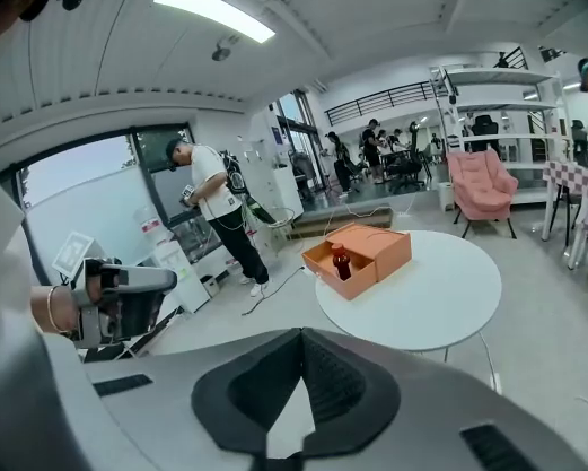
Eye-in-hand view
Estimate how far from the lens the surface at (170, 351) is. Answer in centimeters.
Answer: 126.7
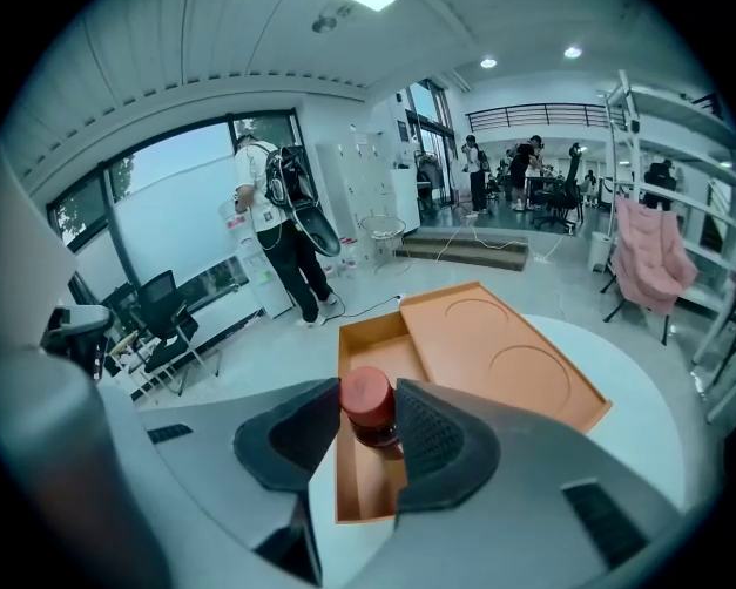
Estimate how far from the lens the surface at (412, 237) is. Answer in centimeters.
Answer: 274.9
